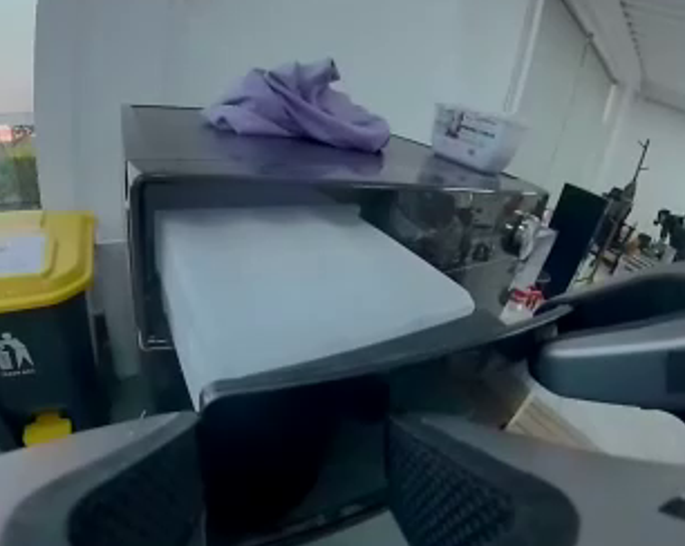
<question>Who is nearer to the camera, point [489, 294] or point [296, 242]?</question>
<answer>Point [296, 242].</answer>
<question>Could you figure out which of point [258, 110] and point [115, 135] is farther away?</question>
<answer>Point [115, 135].</answer>
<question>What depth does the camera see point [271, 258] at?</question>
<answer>5.9 inches.</answer>
